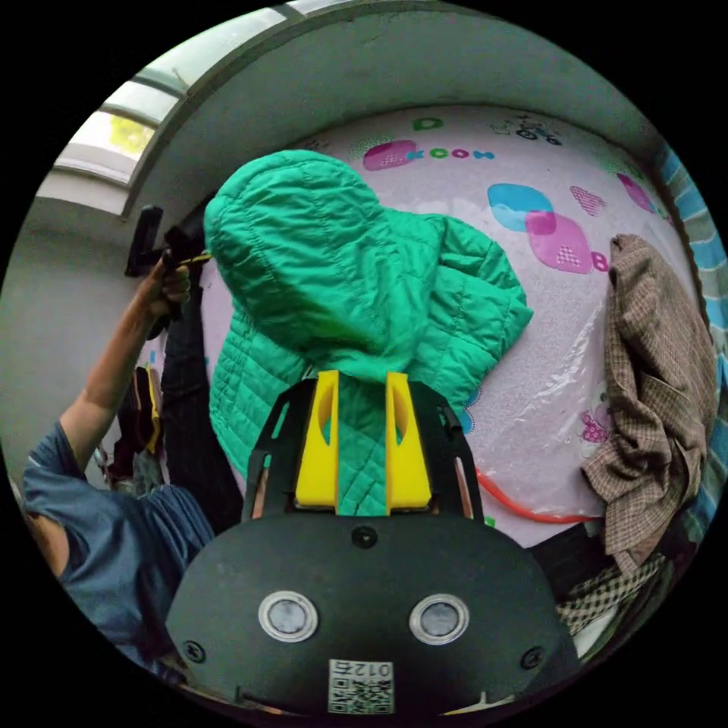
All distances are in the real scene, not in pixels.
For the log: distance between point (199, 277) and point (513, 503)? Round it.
88 cm or so.
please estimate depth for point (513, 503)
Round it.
Somewhere near 20 cm.
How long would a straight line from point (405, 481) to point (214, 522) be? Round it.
~42 cm
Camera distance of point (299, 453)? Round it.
I'd say 7 cm.
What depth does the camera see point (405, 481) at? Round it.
Around 6 cm.
